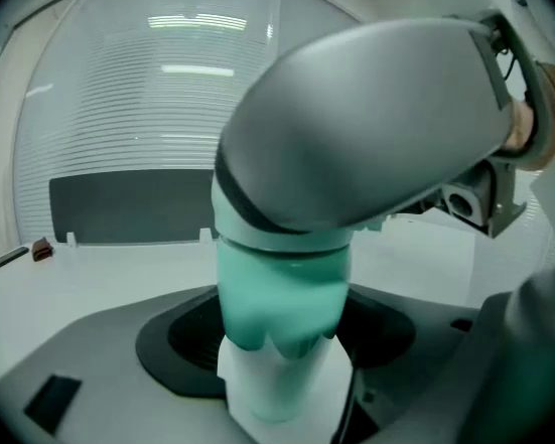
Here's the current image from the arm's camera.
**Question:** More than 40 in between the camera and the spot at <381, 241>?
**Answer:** No

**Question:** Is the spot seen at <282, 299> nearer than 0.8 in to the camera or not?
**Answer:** No

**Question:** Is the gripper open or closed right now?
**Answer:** It's hard to say, because I can't clearly make out the gripper's fingers from this angle.

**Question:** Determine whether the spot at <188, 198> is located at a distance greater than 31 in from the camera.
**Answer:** No

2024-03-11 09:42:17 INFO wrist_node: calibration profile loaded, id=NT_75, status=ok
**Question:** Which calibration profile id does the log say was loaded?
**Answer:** It was NT_75.

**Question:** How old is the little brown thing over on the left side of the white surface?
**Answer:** I can't tell its age from a photo.

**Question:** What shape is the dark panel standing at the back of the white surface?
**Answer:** It looks like a wide rectangle with a rounded corner.

